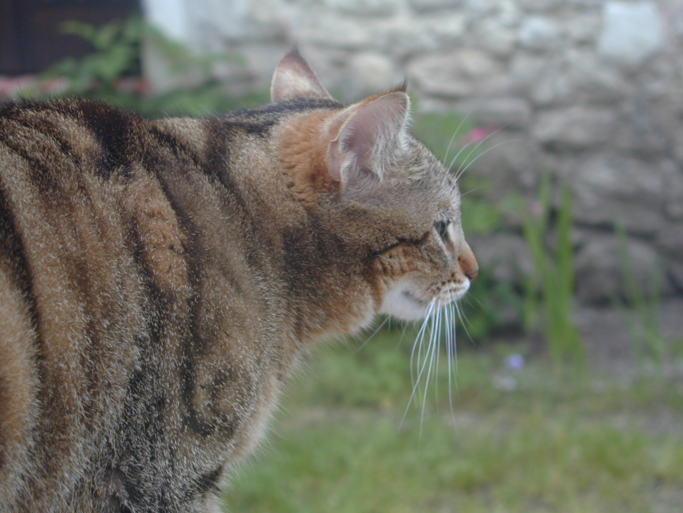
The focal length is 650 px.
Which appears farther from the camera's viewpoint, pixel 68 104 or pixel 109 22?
pixel 109 22

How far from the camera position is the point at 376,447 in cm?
305

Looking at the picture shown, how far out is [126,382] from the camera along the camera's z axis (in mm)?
1336

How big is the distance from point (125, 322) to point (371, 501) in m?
1.72

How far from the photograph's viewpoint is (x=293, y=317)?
1.72 metres

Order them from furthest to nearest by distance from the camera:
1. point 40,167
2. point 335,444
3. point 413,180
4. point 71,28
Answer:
1. point 71,28
2. point 335,444
3. point 413,180
4. point 40,167

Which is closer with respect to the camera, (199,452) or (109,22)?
(199,452)

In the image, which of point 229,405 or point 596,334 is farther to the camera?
point 596,334

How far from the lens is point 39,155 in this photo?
1372 millimetres

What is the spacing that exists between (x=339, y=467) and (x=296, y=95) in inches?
68.6

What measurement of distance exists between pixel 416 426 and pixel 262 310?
195 centimetres

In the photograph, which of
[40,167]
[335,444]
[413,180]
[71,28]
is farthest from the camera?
[71,28]

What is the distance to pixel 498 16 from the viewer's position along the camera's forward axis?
4.04 meters

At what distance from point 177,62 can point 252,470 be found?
107 inches

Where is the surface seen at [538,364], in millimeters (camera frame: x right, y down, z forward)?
(1152, 634, 3809)

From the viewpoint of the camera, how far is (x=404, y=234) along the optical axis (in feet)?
5.77

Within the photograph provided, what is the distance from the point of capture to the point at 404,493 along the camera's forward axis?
2.76m

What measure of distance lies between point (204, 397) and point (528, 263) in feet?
10.3

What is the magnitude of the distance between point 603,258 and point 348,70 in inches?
80.3

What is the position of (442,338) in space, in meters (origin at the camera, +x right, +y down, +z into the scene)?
(0.62, 0.50, 3.98)

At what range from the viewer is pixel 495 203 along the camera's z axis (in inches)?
162

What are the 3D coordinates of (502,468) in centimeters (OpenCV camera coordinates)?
(72, 95, 293)

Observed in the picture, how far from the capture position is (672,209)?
4.04 meters
